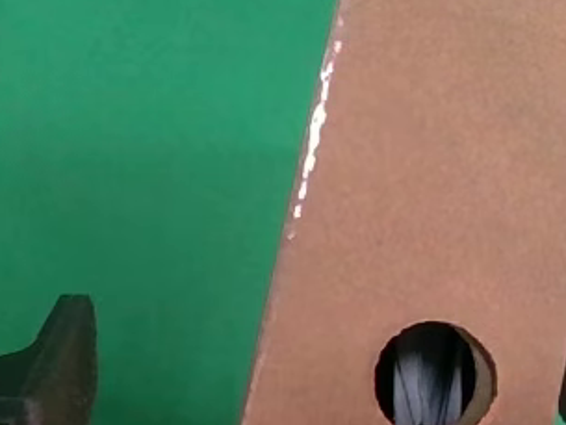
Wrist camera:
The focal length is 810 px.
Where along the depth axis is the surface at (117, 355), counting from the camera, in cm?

It's roughly 36.8 centimetres from the lens.

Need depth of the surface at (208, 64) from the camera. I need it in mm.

The surface at (208, 64) sits about 386 millimetres away.

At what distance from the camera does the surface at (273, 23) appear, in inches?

15.2 inches from the camera.

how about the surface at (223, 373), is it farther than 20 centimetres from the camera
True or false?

True.

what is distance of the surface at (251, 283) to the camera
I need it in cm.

That's 36.9 centimetres.

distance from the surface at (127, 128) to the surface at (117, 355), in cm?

That's roughly 10.6 centimetres.

